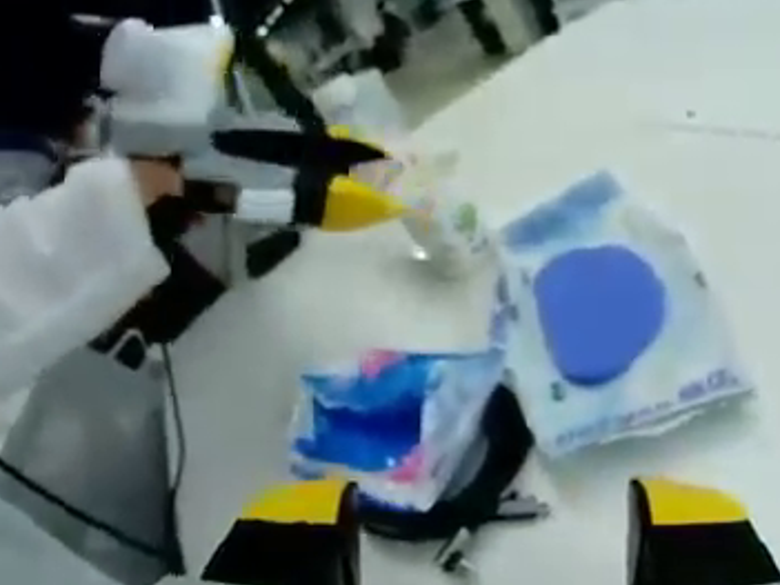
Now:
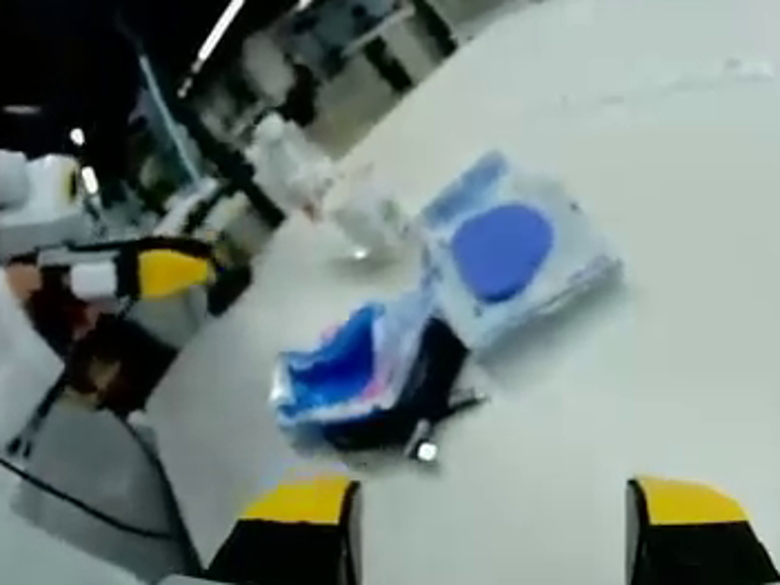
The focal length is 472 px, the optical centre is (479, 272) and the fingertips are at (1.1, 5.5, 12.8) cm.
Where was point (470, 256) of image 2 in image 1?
[557, 309]
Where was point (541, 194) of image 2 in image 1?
[657, 243]
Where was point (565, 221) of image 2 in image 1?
[685, 294]
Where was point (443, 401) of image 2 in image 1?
[494, 505]
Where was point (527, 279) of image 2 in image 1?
[629, 362]
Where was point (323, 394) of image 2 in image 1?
[349, 447]
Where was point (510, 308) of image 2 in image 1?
[602, 401]
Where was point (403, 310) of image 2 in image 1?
[464, 380]
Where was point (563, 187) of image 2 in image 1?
[685, 244]
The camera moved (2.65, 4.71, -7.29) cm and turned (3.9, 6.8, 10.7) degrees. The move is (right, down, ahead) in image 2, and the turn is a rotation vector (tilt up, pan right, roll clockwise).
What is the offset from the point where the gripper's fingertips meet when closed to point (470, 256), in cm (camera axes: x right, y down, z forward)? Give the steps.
In image 1: (557, 309)
Lens distortion: small
With the camera's turn undone = (557, 309) rotated by (-3.9, -6.8, -10.7) degrees = (509, 331)
Parallax in y = 331 - 256 = 75 px
Pixels from centre = 331 - 272 = 59 px
Depth = (focal length * move down - pixels from centre * move ahead) / parallax = (472 * 4.71 - 59 * (-7.29)) / 75 = (2223.12 - (-430.11)) / 75 = 2653.23 / 75 = 35.4 cm
Right of the camera = (x - centre x) * depth / focal length = (470 - 479) * 35.4 / 472 = -0.7 cm
Down from the camera = (y - centre y) * depth / focal length = (256 - 272) * 35.4 / 472 = -1.2 cm
Offset = (right, down, depth) - fingertips = (-0.7, -1.2, 35.4) - (1.1, 5.5, 12.8) = (-1.8, -6.7, 22.6) cm
If I closed now, would that point be between the fingertips? no
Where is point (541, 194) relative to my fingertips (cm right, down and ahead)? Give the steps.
In image 1: (657, 243)
Lens distortion: small
With the camera's turn undone = (657, 243) rotated by (-3.9, -6.8, -10.7) degrees = (590, 249)
Parallax in y = 249 - 194 = 55 px
Pixels from centre = 249 - 272 = -23 px
Depth = (focal length * move down - pixels from centre * move ahead) / parallax = (472 * 4.71 - (-23) * (-7.29)) / 55 = (2223.12 - 167.67) / 55 = 2055.45 / 55 = 37.4 cm
Right of the camera = (x - centre x) * depth / focal length = (541 - 479) * 37.4 / 472 = 4.9 cm
Down from the camera = (y - centre y) * depth / focal length = (194 - 272) * 37.4 / 472 = -6.2 cm
Offset = (right, down, depth) - fingertips = (4.9, -6.2, 37.4) - (1.1, 5.5, 12.8) = (3.8, -11.7, 24.6) cm
If I closed now, would that point be between the fingertips? no
